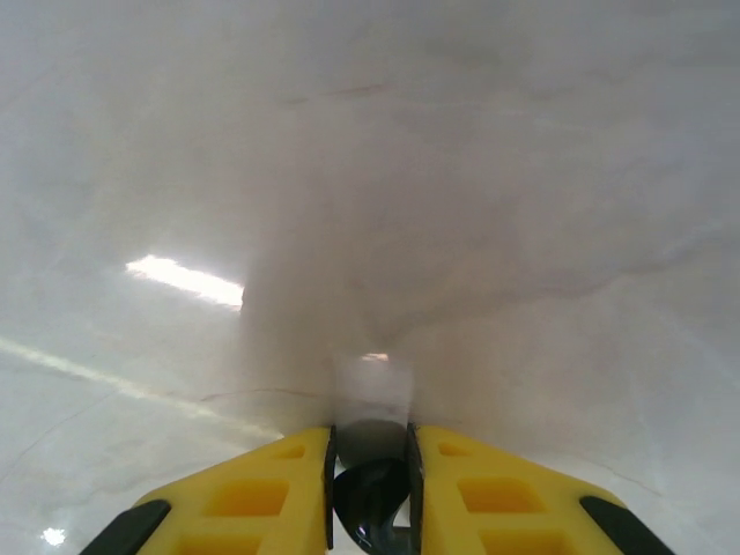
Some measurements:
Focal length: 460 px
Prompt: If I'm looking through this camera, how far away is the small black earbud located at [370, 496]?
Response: Close to 8.8 cm.

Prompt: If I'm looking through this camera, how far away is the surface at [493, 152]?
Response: Close to 6.5 cm.

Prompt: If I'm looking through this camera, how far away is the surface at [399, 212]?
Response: Close to 7.0 cm.

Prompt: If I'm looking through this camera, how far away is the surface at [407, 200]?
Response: Close to 6.9 cm.

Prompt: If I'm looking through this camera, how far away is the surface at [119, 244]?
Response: Close to 7.4 cm.

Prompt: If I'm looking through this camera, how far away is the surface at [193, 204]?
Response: Close to 7.1 cm.

